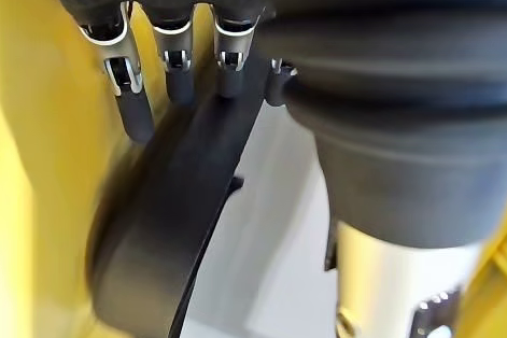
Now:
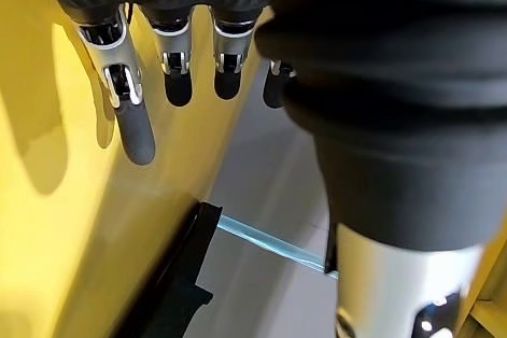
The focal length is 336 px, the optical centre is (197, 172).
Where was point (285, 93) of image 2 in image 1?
on the gripper
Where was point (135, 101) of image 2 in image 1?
moved
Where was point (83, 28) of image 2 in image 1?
on the gripper
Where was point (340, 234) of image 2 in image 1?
on the gripper
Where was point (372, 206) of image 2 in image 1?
on the gripper
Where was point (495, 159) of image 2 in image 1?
on the gripper
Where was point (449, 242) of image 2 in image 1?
on the gripper
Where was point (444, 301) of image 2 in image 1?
on the gripper
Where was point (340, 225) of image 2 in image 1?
on the gripper
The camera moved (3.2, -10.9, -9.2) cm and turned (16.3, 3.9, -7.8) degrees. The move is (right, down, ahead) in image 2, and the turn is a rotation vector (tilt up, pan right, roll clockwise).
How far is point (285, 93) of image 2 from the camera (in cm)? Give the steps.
Match in image 1: it moves with the camera, so can't triangulate
Depth by eye ≈ 6.2 cm
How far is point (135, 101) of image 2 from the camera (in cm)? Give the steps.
Match in image 1: it moved, so can't triangulate
Depth by eye ≈ 14.0 cm
